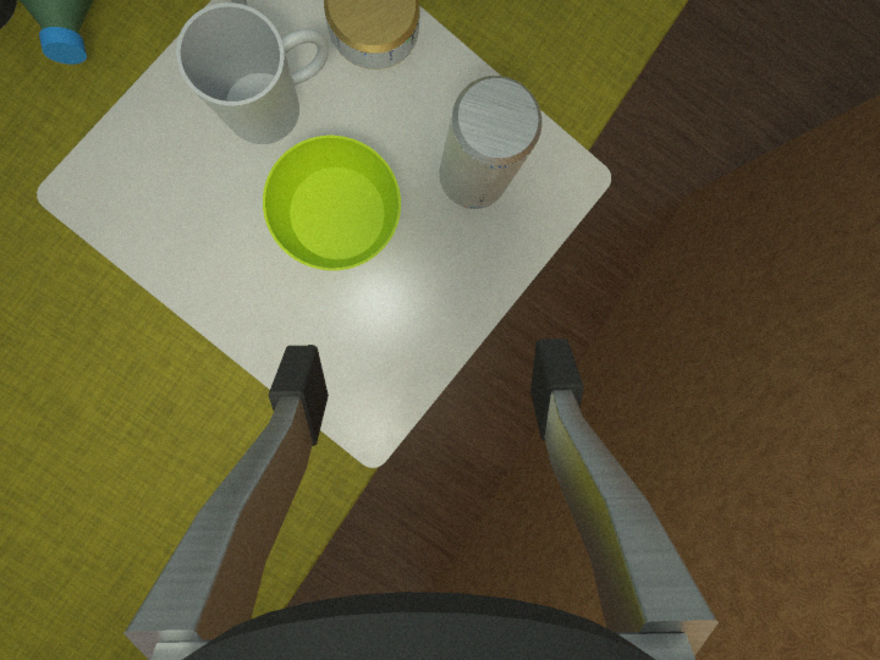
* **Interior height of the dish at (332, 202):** 34mm
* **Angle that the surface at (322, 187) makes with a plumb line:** 90°
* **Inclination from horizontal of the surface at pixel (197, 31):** 87°
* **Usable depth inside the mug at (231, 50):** 83mm
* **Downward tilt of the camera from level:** 85°
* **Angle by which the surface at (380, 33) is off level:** 0°
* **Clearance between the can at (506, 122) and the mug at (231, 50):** 125mm
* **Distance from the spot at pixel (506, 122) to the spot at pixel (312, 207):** 195mm
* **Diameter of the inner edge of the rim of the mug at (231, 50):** 73mm
